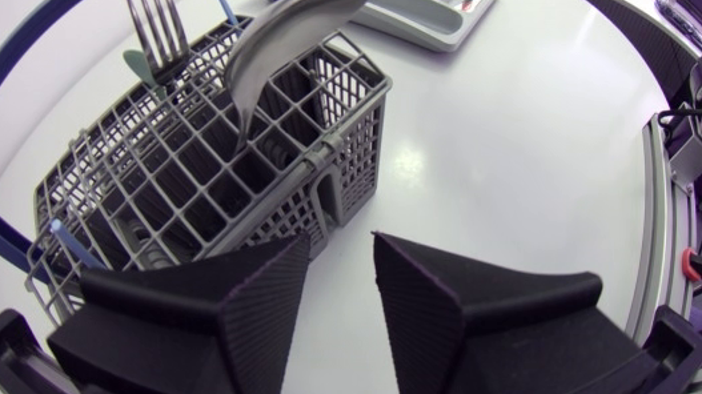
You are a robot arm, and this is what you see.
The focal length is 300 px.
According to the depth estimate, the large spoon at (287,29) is 7cm from the camera.
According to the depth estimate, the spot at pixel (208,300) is 4cm from the camera.
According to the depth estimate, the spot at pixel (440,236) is 24cm from the camera.
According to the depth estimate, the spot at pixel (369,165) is 20cm from the camera.
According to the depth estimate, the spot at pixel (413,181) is 26cm from the camera.
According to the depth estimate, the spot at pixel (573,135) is 28cm from the camera.
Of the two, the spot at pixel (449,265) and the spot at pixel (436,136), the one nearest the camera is the spot at pixel (449,265).
